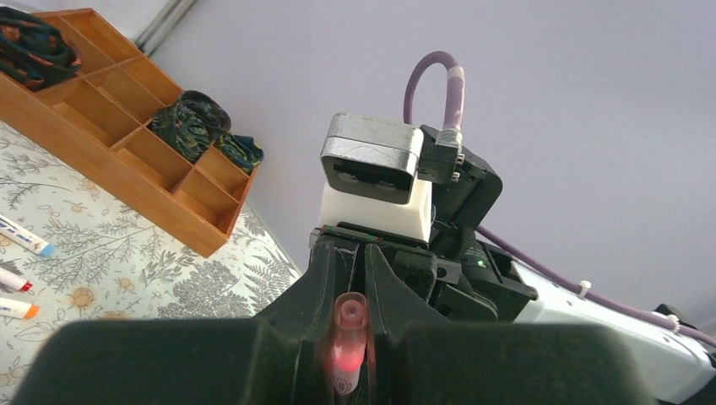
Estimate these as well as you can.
1. What's the depth to the blue-tipped pen at (25, 237)?
The depth is 32.5cm.
2. What's the depth to the orange-tipped pen at (17, 309)?
The depth is 29.0cm.
3. What's the depth to the spot at pixel (155, 213)?
The depth is 45.6cm.
4. What's the depth to the spot at pixel (471, 295)?
The depth is 20.1cm.
5. What's the depth to the spot at pixel (83, 155)?
The depth is 41.0cm.
6. What's the depth to the spot at pixel (393, 310)?
The depth is 8.1cm.
7. From this vantage point, how far off is the spot at pixel (561, 69)?
It's about 57.7cm away.
8. How far from the camera would you say the spot at pixel (615, 103) is?
That's 56.4cm.
